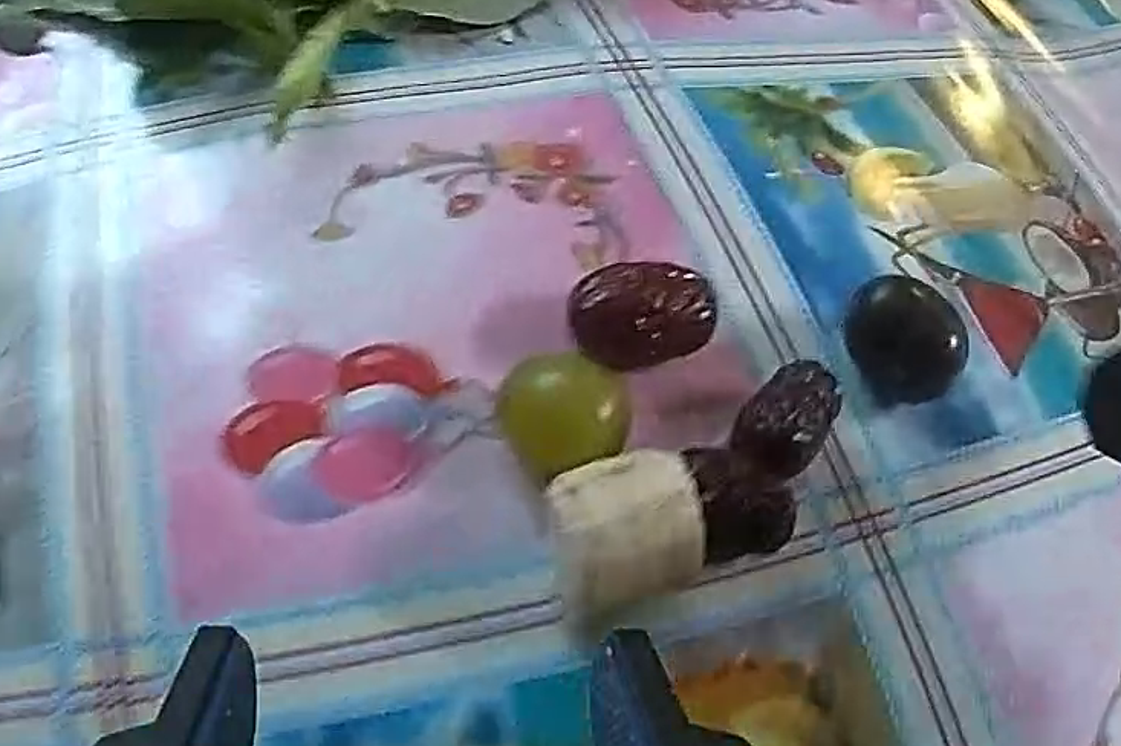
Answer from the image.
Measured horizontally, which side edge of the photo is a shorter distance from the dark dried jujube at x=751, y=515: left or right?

right

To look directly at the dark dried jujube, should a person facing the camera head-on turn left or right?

left

